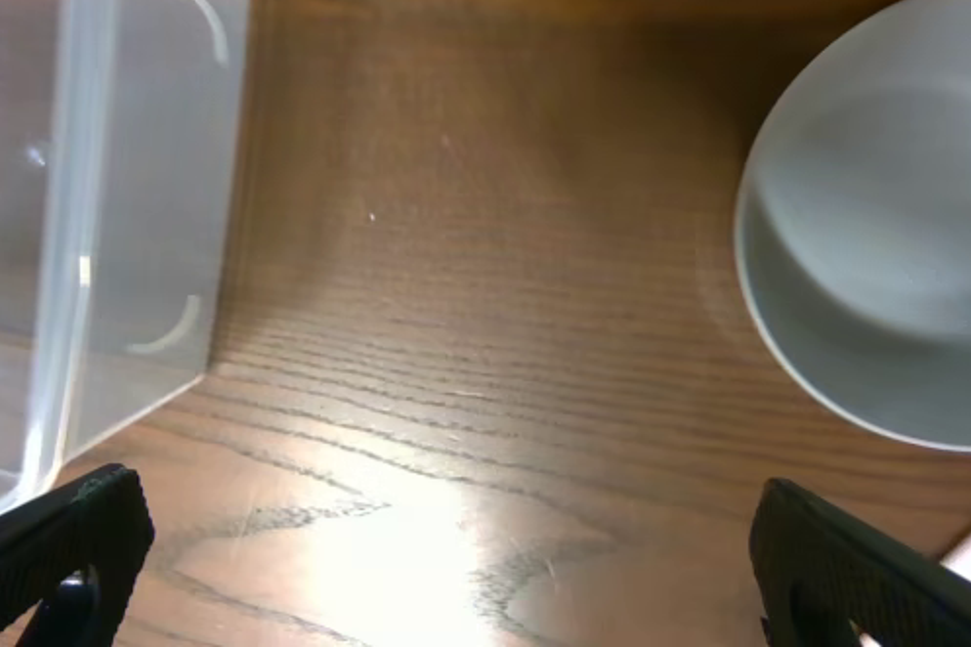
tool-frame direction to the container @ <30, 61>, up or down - up
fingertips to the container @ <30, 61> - 26 cm
